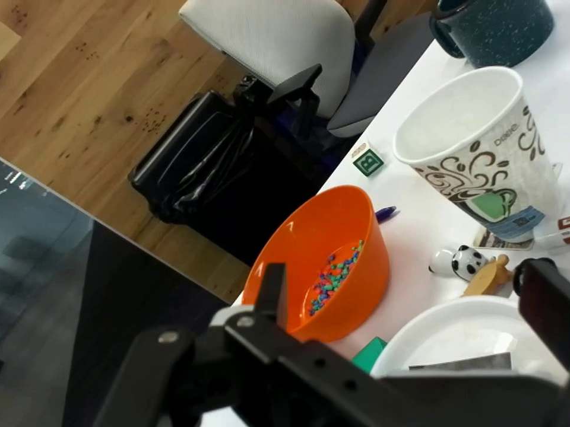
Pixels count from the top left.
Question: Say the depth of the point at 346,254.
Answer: Around 47.7 cm

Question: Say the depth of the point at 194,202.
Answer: Around 171.3 cm

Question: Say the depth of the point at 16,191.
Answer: Around 466.5 cm

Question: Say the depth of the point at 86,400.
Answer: Around 297.8 cm

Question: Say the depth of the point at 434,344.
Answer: Around 23.6 cm

